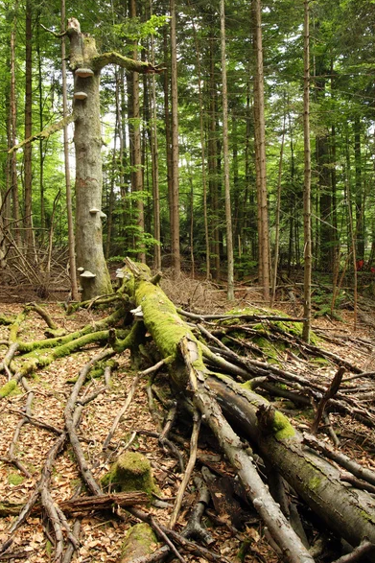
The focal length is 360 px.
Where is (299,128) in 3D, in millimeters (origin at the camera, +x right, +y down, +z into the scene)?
(4496, -6149, 14458)

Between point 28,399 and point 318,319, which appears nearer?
point 28,399

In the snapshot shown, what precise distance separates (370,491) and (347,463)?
0.25 m

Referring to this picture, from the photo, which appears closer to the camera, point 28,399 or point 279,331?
point 28,399

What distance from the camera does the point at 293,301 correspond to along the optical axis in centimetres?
1248

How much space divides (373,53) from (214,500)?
1688cm

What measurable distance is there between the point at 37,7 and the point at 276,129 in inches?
546

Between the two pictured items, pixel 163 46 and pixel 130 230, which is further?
pixel 163 46

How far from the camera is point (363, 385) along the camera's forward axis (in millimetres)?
4986

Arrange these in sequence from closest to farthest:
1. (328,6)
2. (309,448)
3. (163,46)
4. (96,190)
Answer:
(309,448) → (96,190) → (328,6) → (163,46)

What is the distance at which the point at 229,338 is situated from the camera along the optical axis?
622cm

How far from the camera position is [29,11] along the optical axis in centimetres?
1228

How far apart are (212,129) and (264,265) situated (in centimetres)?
1006

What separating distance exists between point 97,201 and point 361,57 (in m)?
12.5

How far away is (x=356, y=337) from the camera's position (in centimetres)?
829

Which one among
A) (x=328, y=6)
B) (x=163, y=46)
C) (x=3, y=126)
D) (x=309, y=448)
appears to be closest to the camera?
(x=309, y=448)

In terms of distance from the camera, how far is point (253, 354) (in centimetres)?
605

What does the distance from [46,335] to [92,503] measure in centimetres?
435

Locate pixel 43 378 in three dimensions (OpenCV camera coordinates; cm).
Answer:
(-223, 150, 559)

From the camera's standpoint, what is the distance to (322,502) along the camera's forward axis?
8.68 feet

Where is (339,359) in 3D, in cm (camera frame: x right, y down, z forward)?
(240, 123, 571)

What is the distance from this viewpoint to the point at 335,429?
4384 millimetres

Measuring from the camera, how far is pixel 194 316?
6673 mm
